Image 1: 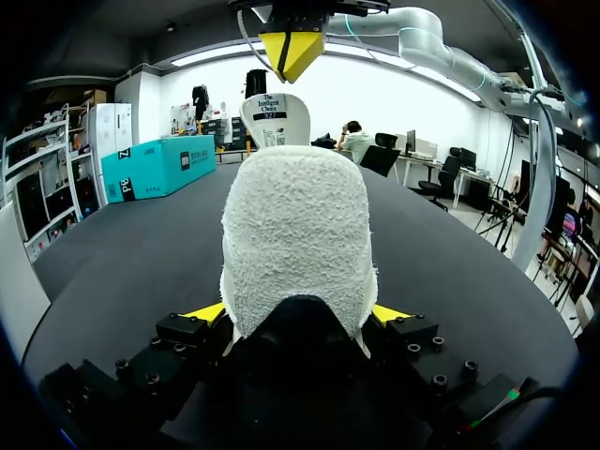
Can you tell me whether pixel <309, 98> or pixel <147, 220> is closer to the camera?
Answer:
pixel <147, 220>
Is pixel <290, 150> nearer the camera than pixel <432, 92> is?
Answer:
yes
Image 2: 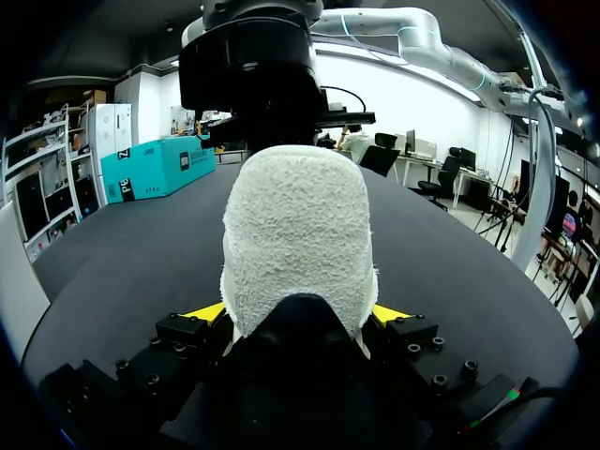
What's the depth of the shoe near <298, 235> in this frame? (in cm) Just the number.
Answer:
7
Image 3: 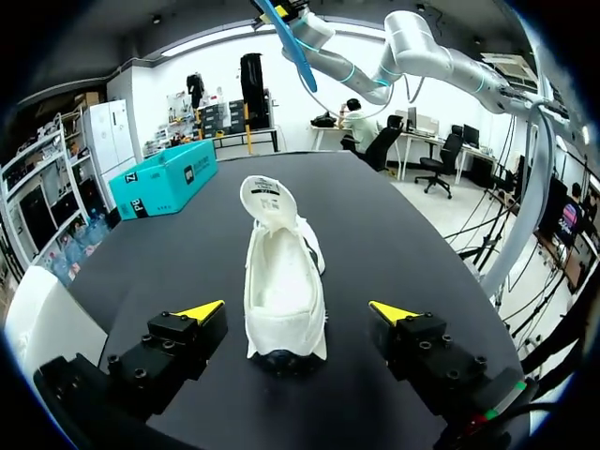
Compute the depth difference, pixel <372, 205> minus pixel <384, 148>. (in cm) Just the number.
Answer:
-153
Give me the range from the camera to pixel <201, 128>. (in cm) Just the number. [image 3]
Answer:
238
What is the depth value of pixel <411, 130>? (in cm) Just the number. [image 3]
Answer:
261
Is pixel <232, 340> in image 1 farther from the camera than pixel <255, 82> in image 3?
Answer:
no
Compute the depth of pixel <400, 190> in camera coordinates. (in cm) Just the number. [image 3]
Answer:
248
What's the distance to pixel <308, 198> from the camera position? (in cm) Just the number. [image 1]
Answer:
7
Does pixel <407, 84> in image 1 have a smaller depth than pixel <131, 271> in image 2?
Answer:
no
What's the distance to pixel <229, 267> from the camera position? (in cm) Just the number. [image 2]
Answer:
8
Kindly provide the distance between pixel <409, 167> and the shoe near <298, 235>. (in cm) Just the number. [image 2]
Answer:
373
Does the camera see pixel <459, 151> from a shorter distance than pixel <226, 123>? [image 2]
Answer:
no
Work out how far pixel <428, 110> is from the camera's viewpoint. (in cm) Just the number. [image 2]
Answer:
269
